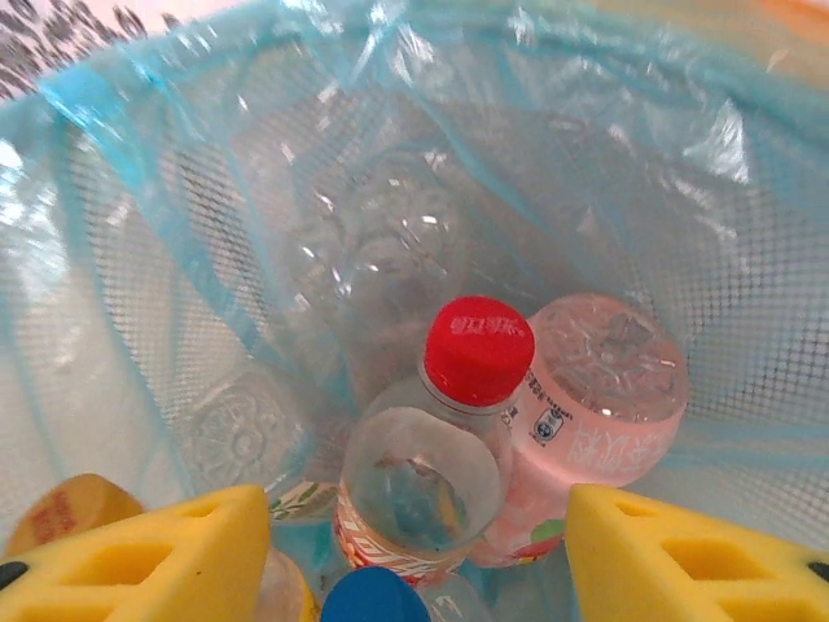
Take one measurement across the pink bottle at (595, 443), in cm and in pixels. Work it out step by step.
Real size ~ 5.1 cm
Endpoints: (507, 421), (658, 459)
Apparent size = sqrt((658 - 507)**2 + (459 - 421)**2) = 156 px
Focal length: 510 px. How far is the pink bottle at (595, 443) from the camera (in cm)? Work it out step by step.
Depth = focal length * real size / apparent size = 510 * 5.1 / 156 = 16.7 cm
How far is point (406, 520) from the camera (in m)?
0.172
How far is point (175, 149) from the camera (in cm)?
14.6
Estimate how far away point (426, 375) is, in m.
0.150
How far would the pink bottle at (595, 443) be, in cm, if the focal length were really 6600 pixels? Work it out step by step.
Depth = focal length * real size / apparent size = 6600 * 5.1 / 156 = 215.8 cm
